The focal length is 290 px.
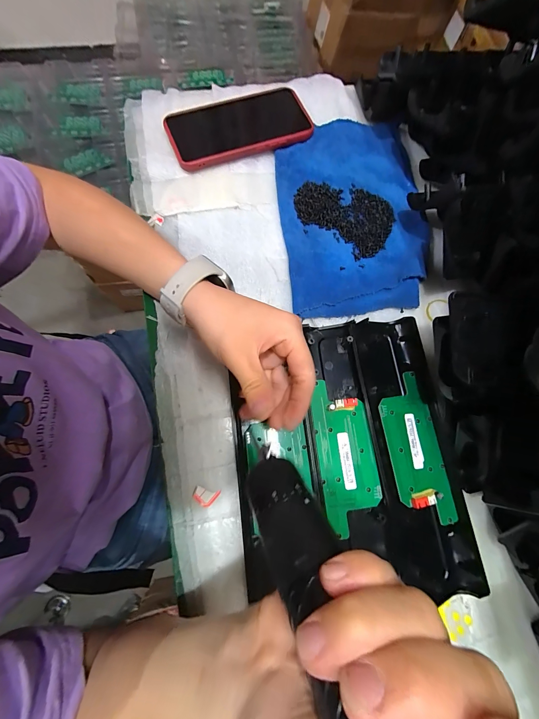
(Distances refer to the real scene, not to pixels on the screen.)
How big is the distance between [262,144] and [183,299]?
0.240 meters

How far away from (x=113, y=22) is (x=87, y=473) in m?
1.565

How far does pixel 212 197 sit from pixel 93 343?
0.285 m

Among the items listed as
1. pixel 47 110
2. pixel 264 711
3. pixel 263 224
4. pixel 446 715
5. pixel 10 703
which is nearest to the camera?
pixel 446 715

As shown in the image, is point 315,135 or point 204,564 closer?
point 204,564

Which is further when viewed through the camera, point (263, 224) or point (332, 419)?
point (263, 224)

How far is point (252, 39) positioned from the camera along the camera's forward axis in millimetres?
1102

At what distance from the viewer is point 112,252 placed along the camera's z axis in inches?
10.30

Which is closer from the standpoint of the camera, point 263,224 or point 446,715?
point 446,715

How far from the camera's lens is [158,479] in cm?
43.0

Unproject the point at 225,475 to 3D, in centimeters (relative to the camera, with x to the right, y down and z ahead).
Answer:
(-4.0, 10.5, 26.2)

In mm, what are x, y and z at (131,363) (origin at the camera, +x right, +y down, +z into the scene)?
(-220, 6, 460)

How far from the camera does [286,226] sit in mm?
324

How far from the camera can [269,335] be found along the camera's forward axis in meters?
0.206

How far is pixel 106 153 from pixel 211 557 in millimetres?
826

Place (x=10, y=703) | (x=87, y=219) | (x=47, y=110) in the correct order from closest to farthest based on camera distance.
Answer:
(x=10, y=703) → (x=87, y=219) → (x=47, y=110)

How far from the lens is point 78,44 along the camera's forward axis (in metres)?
1.114

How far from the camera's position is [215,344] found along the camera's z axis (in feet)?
0.682

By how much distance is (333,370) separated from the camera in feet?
0.962

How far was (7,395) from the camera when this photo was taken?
0.227m

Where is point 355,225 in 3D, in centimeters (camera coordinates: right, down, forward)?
(9.7, -15.0, 32.4)

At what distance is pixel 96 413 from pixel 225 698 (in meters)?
0.279

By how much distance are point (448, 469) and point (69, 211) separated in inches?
16.82
